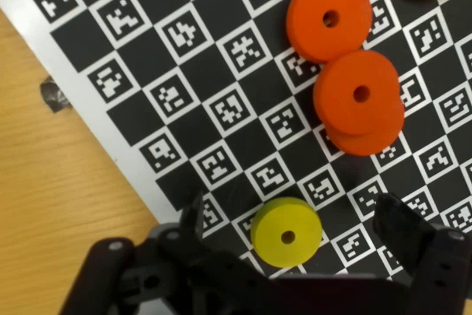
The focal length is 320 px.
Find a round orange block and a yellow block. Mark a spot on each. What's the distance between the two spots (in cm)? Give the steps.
Round orange block: pixel (327, 23), depth: about 14.5 cm
Yellow block: pixel (287, 223), depth: about 16.0 cm
Gap across the image: about 9.5 cm
Depth gap = 16.0 - 14.5 = 1.5 cm
Straight-line distance = sqrt(gap across the image^2 + depth gap^2) = sqrt(9.5^2 + 1.5^2) = 9.6 cm
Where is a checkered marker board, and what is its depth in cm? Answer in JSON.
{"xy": [184, 78], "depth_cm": 14.9}
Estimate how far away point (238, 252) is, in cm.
17.3
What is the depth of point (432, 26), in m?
0.153
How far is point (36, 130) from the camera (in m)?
0.171
